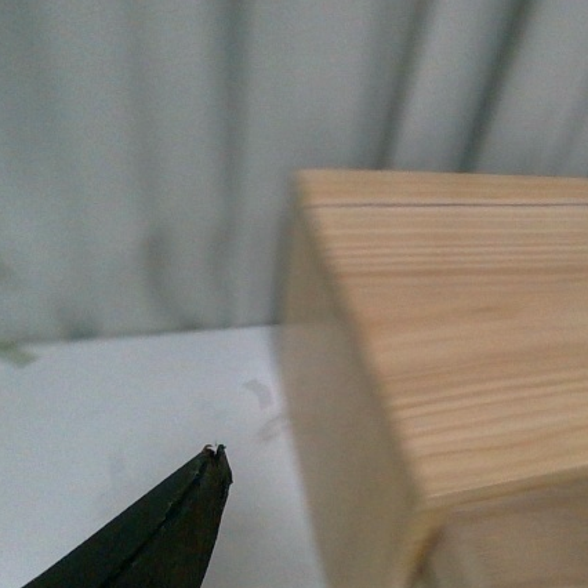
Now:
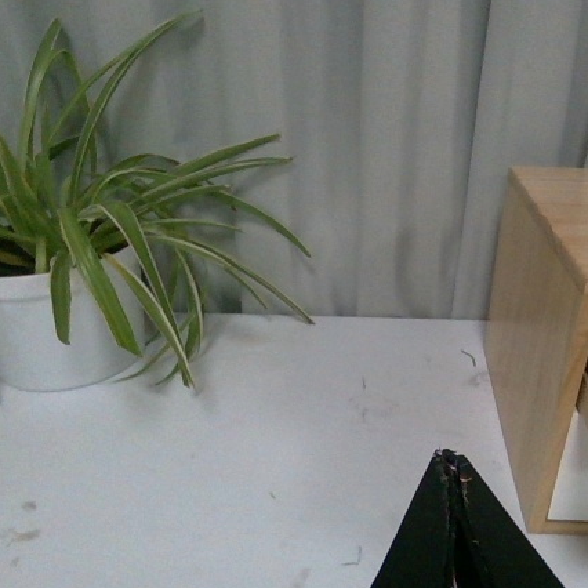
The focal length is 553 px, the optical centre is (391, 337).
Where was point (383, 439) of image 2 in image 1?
hidden
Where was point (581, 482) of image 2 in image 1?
out of view
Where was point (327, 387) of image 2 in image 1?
[57, 479]
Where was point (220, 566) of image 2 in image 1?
out of view
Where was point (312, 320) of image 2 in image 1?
[27, 355]
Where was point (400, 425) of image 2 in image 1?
hidden
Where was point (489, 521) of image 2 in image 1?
on the gripper
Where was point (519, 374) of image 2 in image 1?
[323, 481]
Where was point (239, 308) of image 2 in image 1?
out of view
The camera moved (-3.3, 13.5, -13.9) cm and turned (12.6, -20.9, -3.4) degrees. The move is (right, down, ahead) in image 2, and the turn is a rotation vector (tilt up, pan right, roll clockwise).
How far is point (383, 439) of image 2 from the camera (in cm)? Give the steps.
Match in image 1: hidden, so can't triangulate
Depth ≈ 50.5 cm
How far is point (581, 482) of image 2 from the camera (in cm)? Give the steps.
Match in image 1: out of view, so can't triangulate
Depth ≈ 38.2 cm
